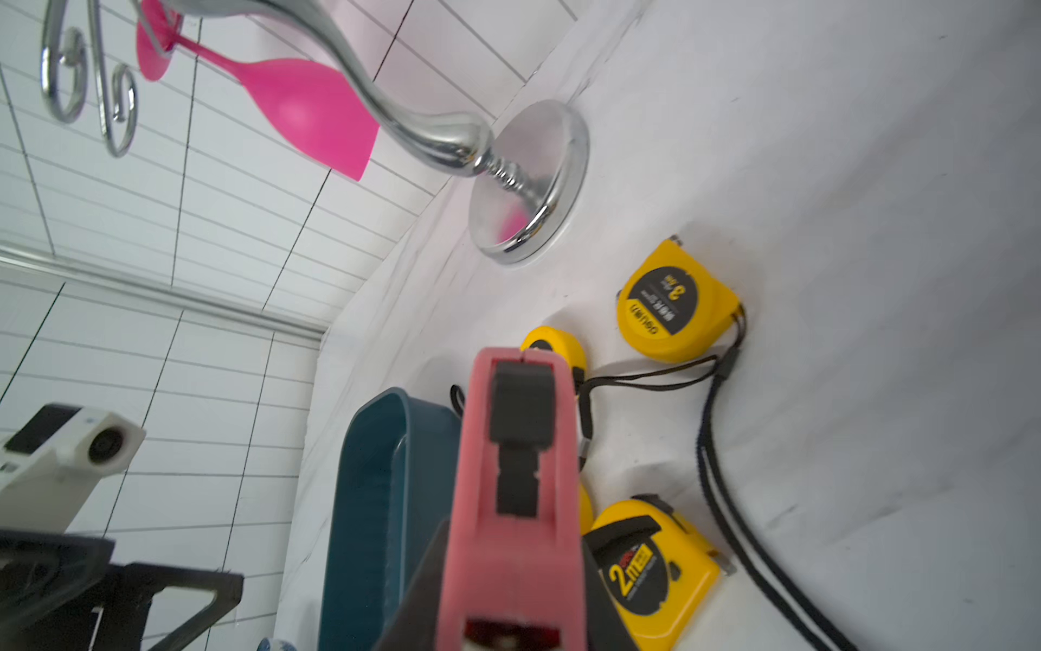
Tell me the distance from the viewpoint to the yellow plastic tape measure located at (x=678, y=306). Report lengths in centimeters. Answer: Around 19.1 centimeters.
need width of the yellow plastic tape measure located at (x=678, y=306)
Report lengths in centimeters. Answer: Somewhere near 5.6 centimeters.
